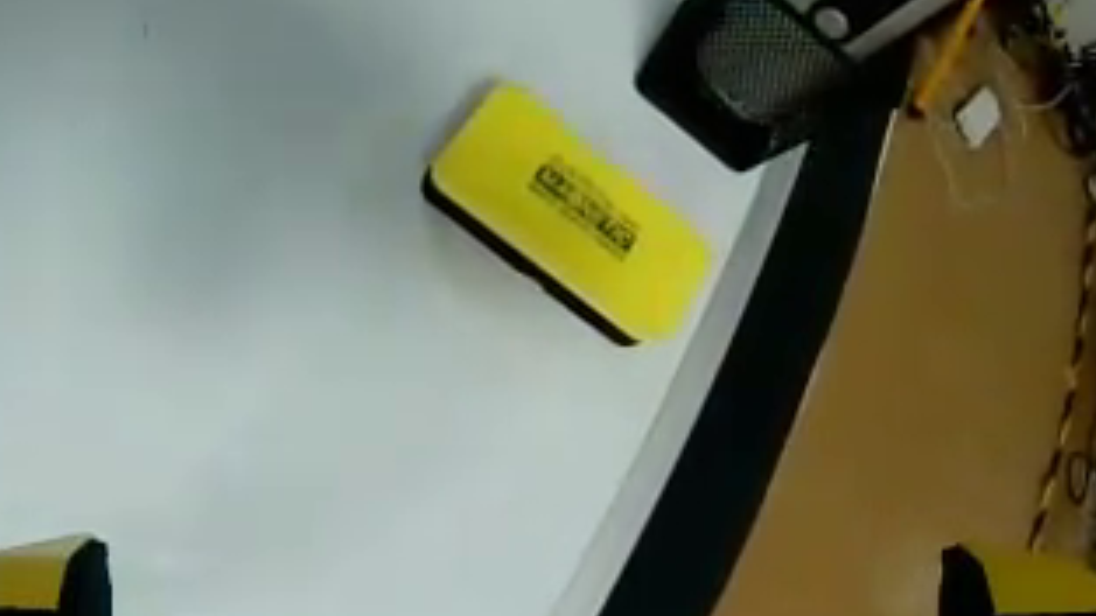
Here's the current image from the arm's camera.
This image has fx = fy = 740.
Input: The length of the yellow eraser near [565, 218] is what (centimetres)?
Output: 11.1
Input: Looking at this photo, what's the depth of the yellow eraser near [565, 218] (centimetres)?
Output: 27.1
